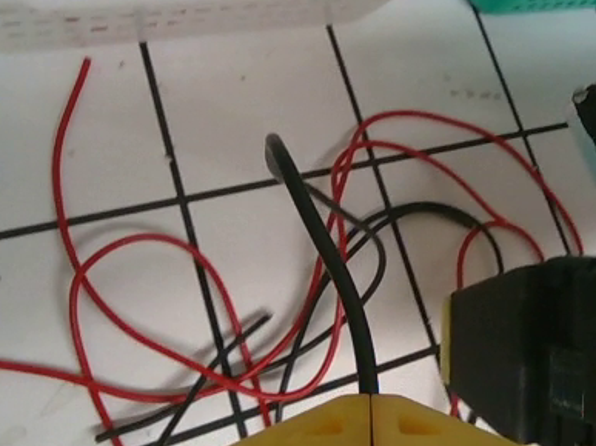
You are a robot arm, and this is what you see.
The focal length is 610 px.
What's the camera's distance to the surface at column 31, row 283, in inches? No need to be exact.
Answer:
10
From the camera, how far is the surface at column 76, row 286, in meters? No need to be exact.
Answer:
0.26
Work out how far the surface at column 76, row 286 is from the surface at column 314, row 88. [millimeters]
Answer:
151
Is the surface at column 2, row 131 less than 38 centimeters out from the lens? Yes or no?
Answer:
yes
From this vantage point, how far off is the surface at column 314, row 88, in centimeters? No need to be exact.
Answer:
32
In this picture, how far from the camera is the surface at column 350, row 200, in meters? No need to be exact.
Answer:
0.31
